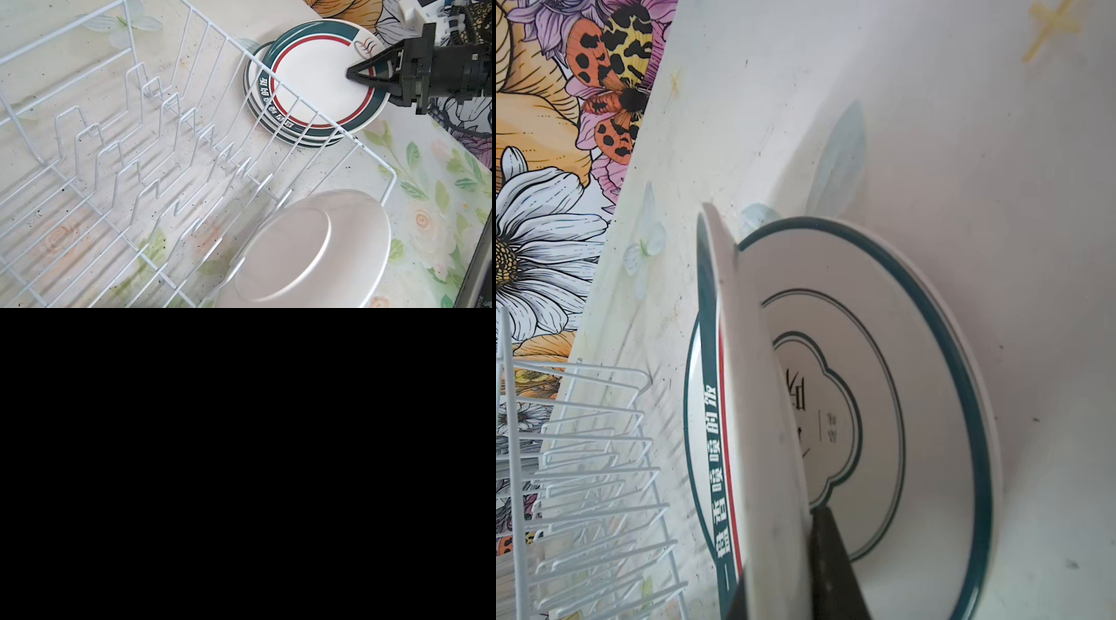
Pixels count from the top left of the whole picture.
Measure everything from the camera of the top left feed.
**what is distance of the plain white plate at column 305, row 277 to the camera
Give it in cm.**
Approx. 21.9 cm.

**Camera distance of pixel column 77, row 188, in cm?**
Approx. 32.9 cm.

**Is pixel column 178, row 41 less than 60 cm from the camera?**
Yes.

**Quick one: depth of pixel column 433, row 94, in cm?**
Approx. 38.1 cm.

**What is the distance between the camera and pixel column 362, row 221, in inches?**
Approx. 9.2 in.

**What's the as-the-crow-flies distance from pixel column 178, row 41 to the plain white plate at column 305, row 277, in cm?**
Approx. 38.6 cm.

